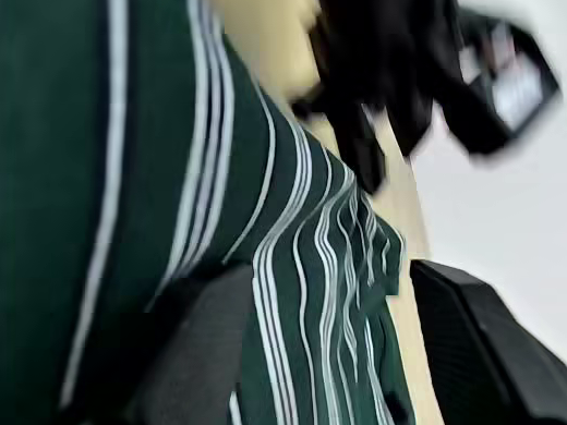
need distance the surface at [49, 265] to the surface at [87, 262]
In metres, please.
0.007 m
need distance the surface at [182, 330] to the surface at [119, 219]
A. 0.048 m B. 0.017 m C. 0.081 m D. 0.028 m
D
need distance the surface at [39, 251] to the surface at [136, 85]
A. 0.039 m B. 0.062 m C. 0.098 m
A
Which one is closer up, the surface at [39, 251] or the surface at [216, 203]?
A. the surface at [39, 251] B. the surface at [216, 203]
A
